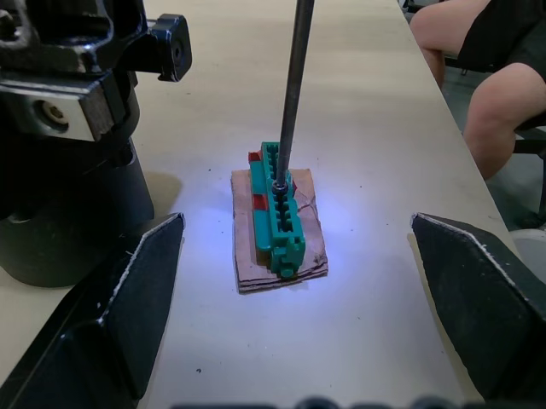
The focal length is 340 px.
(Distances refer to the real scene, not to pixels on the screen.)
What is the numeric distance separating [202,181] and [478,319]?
0.319 ft

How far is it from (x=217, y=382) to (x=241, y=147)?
0.303 ft

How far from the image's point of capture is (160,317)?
0.086m

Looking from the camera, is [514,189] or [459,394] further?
[514,189]

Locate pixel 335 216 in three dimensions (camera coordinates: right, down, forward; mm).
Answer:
(21, 4, 118)

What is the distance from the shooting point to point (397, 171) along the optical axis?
5.37 inches

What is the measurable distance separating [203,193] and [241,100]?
0.229 ft

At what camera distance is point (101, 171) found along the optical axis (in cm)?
7.9

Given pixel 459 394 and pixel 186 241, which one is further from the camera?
pixel 186 241

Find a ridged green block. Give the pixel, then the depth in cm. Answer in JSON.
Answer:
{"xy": [280, 214], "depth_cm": 10.1}

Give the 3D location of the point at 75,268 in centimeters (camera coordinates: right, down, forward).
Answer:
(-5.5, 1.8, 9.2)

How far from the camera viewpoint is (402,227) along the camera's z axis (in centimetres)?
11.5

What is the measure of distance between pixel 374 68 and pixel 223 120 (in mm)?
108

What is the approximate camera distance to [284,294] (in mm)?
98

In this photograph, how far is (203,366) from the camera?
0.083 meters

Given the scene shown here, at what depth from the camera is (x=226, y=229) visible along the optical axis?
114 millimetres

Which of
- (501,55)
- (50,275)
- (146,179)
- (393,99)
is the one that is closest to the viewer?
(50,275)

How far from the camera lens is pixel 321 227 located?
0.115 m
